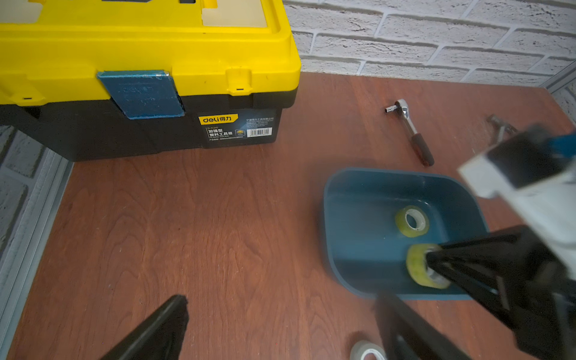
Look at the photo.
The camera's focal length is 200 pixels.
depth of the toolbox at pixel (133, 78)
Report lengths in cm.
About 20.4 cm.
The toolbox at pixel (133, 78) — how much sideways and how much up or down to line up (cm)?
The offset is 15.3 cm to the left and 8.6 cm up.
